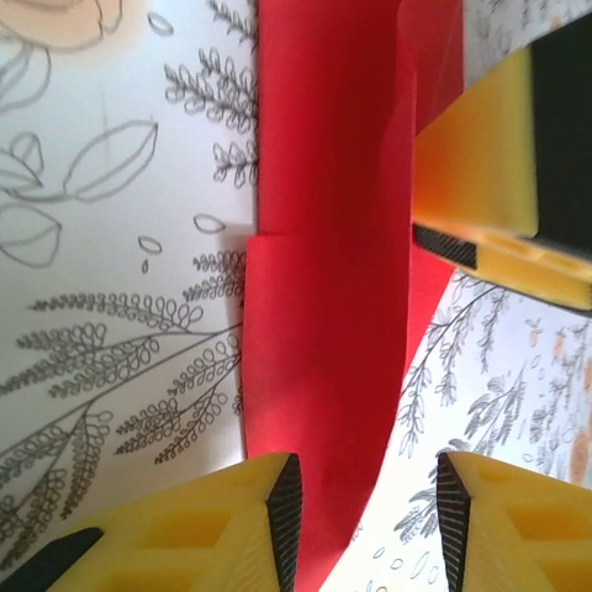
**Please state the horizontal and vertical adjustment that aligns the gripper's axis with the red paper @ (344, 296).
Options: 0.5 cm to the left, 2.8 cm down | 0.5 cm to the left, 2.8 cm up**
0.5 cm to the left, 2.8 cm up

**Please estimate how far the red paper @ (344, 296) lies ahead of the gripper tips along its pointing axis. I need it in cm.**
2.2 cm

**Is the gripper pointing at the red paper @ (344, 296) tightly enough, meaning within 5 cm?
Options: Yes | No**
Yes

